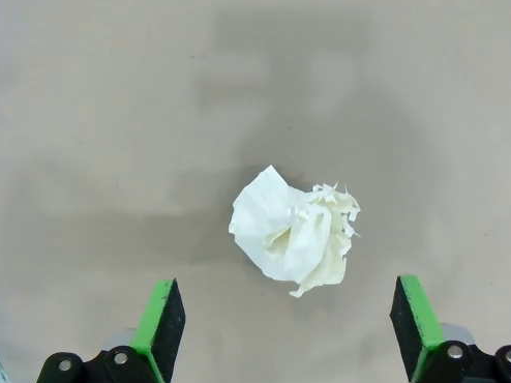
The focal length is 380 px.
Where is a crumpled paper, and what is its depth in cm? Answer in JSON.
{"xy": [294, 238], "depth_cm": 15.7}
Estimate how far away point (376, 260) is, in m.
0.207
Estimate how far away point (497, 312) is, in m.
0.223
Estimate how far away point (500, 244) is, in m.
0.211
